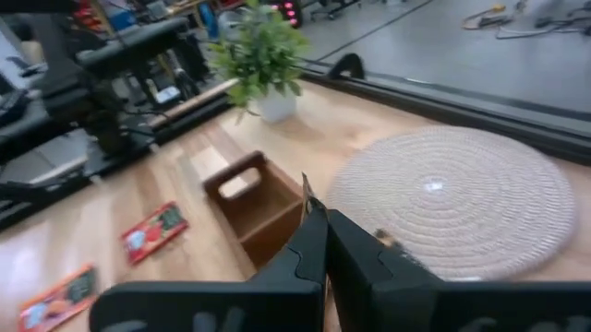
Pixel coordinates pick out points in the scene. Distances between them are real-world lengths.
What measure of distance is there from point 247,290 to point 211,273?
0.904ft

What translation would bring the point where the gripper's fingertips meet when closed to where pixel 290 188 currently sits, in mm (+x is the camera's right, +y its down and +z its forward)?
(-16, 0, 162)

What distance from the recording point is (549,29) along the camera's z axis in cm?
226.1

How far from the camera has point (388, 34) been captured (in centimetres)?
323.4

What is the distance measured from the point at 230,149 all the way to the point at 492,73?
7.253 ft

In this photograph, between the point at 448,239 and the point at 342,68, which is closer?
the point at 448,239

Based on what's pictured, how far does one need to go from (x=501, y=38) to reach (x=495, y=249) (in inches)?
113.00

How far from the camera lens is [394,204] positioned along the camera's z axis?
0.901ft

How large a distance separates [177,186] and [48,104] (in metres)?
0.236

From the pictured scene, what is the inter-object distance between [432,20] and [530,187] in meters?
3.546

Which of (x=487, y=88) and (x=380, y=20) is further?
(x=380, y=20)

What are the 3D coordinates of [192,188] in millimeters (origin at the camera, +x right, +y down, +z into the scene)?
(-143, 28, 412)

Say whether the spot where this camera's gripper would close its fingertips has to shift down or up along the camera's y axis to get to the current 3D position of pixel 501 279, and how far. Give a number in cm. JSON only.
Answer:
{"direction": "down", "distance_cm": 5.6}

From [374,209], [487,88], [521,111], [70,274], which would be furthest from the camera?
[487,88]

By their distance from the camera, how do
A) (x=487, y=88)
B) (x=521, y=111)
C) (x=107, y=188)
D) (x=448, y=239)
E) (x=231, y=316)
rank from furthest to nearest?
(x=487, y=88) → (x=521, y=111) → (x=107, y=188) → (x=448, y=239) → (x=231, y=316)

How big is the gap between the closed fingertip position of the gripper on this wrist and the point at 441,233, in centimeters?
16.7

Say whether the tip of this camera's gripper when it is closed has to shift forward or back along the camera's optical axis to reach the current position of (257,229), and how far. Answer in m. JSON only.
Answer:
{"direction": "forward", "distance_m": 0.134}

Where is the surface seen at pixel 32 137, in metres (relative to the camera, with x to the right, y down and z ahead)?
(-0.665, -0.076, 0.750)

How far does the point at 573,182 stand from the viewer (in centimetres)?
24.4

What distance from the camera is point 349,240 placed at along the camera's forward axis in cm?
7.9

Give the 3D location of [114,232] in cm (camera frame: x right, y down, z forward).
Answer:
(-23.4, 8.4, 38.5)

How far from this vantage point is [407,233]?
245mm

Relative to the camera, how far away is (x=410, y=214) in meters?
0.260

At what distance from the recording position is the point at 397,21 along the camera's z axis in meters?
3.499

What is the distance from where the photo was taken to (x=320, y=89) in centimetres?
54.2

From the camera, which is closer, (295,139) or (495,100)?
(295,139)

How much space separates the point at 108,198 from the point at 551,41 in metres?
2.846
